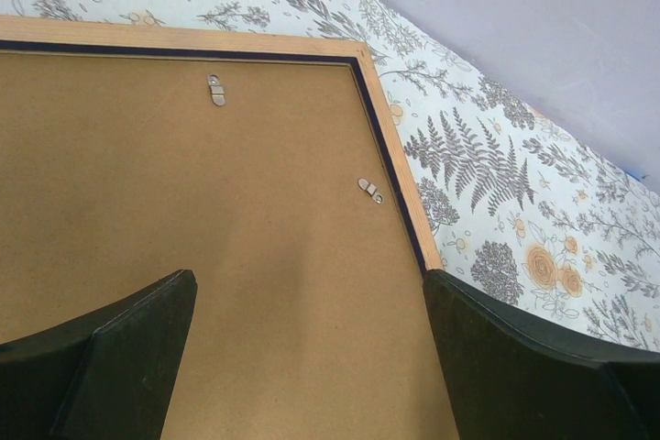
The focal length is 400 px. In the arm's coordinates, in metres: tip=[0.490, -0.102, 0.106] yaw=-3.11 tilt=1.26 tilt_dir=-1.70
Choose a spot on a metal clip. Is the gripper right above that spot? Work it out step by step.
Metal clip: at (216, 89)
Where the gripper would land: (245, 303)
Error right in the image ≈ -0.029 m
Error up in the image ≈ 0.132 m
Image right, in the arm's axes = (cos(yaw), sin(yaw)) = (cos(-3.11), sin(-3.11)) = (-1.000, -0.032)
Image up, in the arm's axes = (-sin(yaw), cos(yaw)) = (0.032, -1.000)
Move = error right * image right + error up * image up = -0.029 * (-1.000, -0.032) + 0.132 * (0.032, -1.000) = (0.033, -0.131) m
Target = tip + move = (0.490, -0.102) + (0.033, -0.131) = (0.523, -0.233) m
Distance to move = sqrt(0.033^2 + (-0.131)^2) = 0.135 m
Lined up (within 0.02 m)? 0.135 >= 0.02, so no
